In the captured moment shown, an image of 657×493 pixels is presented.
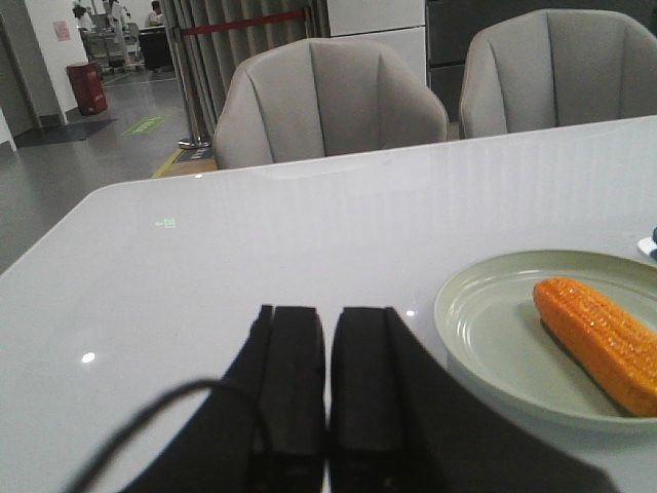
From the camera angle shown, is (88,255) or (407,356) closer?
(407,356)

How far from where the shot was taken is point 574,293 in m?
0.355

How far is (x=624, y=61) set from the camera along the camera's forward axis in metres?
1.067

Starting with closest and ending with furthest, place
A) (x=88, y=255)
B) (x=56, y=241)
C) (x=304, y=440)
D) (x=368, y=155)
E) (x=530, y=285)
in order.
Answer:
(x=304, y=440) → (x=530, y=285) → (x=88, y=255) → (x=56, y=241) → (x=368, y=155)

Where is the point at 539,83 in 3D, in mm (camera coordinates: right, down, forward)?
(464, -309, 1119)

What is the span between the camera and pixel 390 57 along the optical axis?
3.553 ft

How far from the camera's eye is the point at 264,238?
597 millimetres

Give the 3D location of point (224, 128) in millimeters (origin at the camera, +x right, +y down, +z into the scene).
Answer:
(-211, -190, 1010)

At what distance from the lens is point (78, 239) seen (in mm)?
656

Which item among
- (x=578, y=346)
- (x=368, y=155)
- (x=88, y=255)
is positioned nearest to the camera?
(x=578, y=346)

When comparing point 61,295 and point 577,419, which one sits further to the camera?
point 61,295

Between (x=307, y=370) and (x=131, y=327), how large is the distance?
16.48 inches

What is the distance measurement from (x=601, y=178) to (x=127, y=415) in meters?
0.594

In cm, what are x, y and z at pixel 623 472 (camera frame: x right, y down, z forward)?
(15.9, 13.5, 27.3)

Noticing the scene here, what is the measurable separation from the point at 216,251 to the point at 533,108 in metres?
0.843

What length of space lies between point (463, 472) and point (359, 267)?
1.478ft

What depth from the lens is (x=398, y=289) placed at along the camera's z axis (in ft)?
1.524

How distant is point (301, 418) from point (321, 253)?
1.542ft

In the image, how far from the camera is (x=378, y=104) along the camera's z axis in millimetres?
1085

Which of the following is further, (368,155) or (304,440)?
(368,155)

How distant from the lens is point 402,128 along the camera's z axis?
1.062 metres

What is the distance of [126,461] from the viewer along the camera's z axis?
324mm

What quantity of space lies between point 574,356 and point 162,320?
34.2cm
